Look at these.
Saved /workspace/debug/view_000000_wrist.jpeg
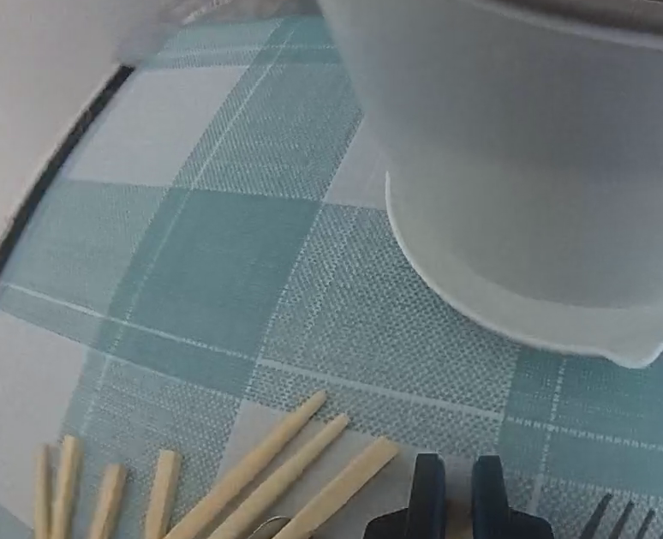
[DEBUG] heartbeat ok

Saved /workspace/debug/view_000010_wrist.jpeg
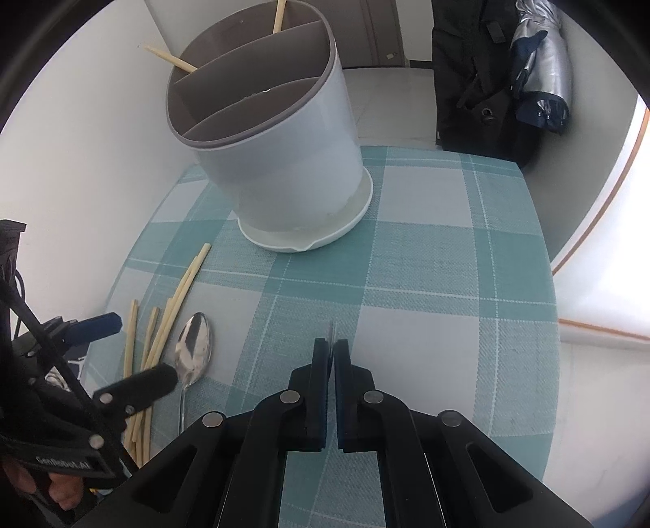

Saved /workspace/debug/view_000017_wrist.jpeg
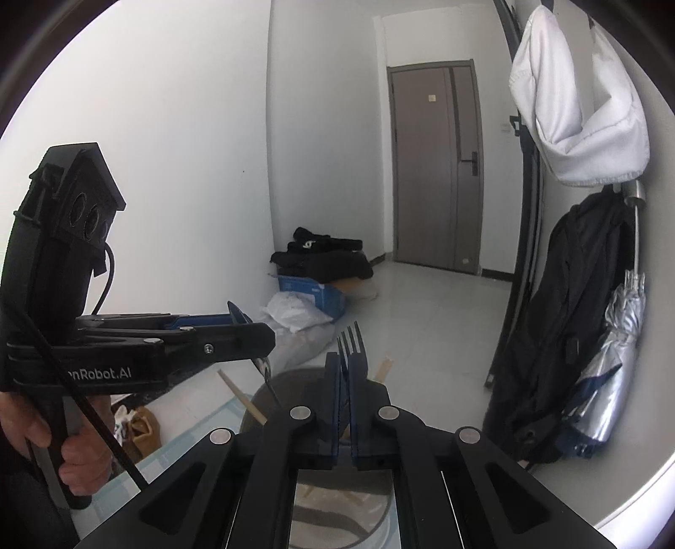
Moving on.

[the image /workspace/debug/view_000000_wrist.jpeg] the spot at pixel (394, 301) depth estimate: 0.143 metres
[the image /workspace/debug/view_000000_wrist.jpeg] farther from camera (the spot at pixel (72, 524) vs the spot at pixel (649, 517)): the spot at pixel (72, 524)
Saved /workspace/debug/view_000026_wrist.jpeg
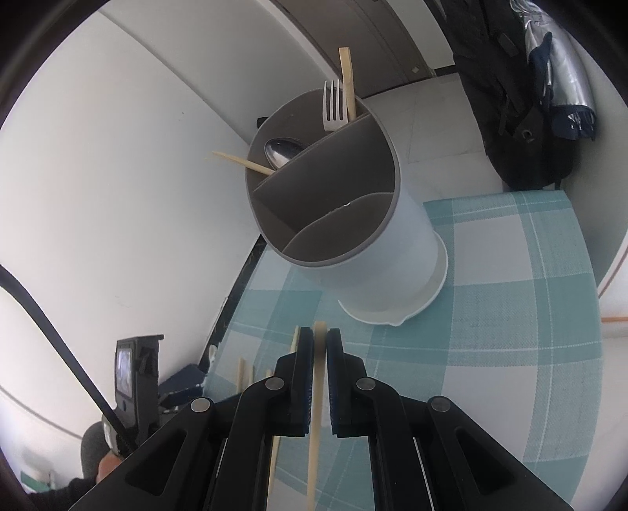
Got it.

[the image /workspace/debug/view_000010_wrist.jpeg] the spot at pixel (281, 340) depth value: 0.152 metres
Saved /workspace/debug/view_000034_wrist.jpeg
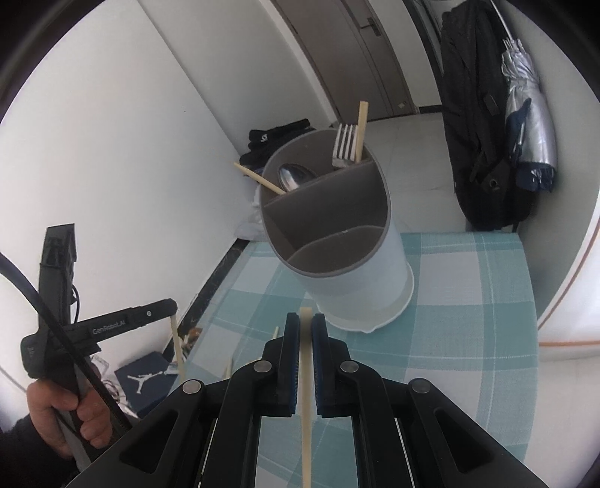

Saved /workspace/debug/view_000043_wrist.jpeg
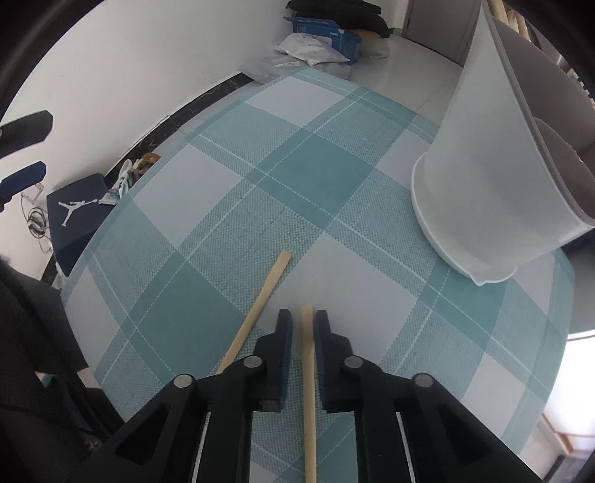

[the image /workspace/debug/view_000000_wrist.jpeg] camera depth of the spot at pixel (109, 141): 0.223 metres
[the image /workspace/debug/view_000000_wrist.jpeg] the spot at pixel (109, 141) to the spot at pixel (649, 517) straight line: 0.248 metres
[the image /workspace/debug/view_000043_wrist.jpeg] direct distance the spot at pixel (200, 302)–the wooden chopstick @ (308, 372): 0.078 metres
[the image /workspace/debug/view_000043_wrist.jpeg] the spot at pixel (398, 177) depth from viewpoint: 0.160 metres
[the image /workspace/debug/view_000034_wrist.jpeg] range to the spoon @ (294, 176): 0.210 metres
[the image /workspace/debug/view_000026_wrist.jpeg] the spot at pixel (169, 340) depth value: 0.878 metres
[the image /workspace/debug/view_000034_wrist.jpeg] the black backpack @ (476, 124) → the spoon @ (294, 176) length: 0.298 metres
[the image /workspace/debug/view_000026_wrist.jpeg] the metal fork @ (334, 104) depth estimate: 0.141 metres
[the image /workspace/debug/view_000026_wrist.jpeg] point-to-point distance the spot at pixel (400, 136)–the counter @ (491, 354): 1.348 metres
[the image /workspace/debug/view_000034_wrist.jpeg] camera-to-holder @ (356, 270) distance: 0.161 metres
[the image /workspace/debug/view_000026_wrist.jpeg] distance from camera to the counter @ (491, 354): 0.137 metres
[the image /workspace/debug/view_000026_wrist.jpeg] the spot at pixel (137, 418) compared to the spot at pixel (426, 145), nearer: the spot at pixel (137, 418)
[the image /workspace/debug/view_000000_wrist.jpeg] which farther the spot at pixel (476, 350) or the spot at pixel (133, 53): the spot at pixel (133, 53)
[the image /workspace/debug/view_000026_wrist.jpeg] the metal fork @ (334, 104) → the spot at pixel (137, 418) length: 0.294 metres
